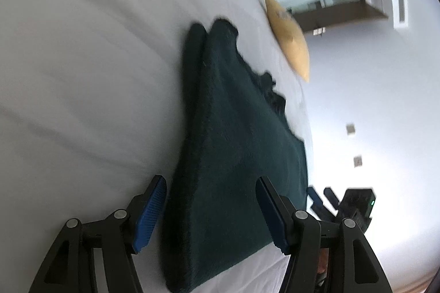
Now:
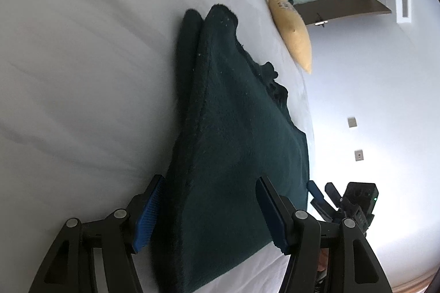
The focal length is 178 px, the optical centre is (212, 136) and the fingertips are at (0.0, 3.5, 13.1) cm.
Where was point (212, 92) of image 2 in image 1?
[216, 97]
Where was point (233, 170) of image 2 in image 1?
[233, 169]
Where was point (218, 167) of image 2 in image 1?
[220, 167]
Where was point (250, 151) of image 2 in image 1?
[250, 154]
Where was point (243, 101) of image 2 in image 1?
[242, 107]
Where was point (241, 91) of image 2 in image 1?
[242, 98]
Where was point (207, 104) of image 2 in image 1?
[212, 108]
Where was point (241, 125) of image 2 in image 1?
[242, 128]
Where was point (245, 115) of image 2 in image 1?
[244, 119]
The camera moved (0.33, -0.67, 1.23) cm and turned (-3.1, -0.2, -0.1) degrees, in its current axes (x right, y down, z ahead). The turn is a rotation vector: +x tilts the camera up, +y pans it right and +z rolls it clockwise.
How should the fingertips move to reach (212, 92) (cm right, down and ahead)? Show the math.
Match in image 1: (216, 97)
Lens distortion: small
With the camera's turn undone = (216, 97) rotated by (3.1, 0.2, 0.1) degrees = (217, 87)
Shift in x = 217 - 212 = 5 px, too small to triangulate
Depth by eye ≈ 14.5 cm
Right of the camera = (x - centre x) × depth / focal length = (212 - 212) × 14.5 / 178 = 0.0 cm
Down from the camera = (y - centre y) × depth / focal length = (92 - 136) × 14.5 / 178 = -3.6 cm
From the fingertips = (right, down, depth) - fingertips = (0.0, -3.6, 14.5) - (0.0, 3.5, 13.1) = (0.0, -7.1, 1.4) cm
Would closing now pinch that exact spot? no
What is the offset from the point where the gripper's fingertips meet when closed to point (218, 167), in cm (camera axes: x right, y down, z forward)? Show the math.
Match in image 1: (220, 167)
Lens distortion: too large to triangulate
Depth by eye ≈ 14.3 cm
Right of the camera = (x - centre x) × depth / focal length = (218 - 212) × 14.3 / 178 = 0.5 cm
Down from the camera = (y - centre y) × depth / focal length = (167 - 136) × 14.3 / 178 = 2.5 cm
From the fingertips = (right, down, depth) - fingertips = (0.5, 2.5, 14.3) - (0.0, 3.5, 13.1) = (0.5, -1.0, 1.2) cm
Would closing now pinch that exact spot? maybe
